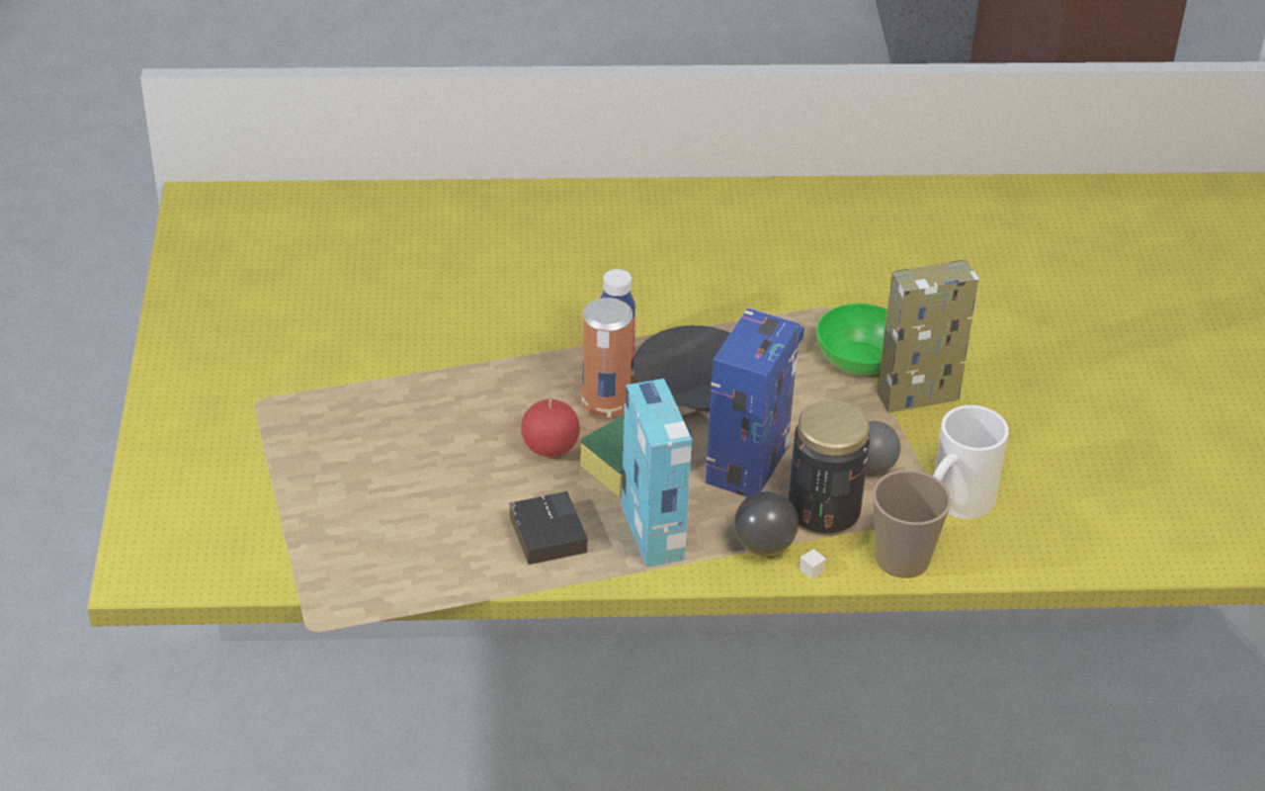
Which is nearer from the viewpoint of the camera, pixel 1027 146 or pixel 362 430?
pixel 362 430

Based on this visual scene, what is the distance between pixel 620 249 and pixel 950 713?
3.203 ft

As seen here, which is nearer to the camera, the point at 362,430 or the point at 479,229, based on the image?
the point at 362,430

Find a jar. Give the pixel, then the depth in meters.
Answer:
(829,466), 2.291 meters

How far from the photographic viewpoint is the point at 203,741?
320.9 cm

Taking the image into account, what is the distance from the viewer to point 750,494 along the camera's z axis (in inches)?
94.24

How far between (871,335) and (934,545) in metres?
0.370

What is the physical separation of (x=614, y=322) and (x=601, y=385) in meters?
0.084

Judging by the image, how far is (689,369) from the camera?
254.7cm

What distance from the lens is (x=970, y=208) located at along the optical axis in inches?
110.03

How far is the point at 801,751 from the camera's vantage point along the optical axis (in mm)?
3221

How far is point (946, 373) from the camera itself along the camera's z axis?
8.166 feet

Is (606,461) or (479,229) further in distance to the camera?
(479,229)

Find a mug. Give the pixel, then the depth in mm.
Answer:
[971,459], 2327 mm

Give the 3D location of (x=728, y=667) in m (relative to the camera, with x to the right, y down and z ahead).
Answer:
(0.142, 0.402, 3.337)

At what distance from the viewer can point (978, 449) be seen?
2319mm

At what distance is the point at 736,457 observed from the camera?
7.770 ft

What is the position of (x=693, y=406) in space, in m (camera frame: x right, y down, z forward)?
(0.067, 0.012, 2.480)

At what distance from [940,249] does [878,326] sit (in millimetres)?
196
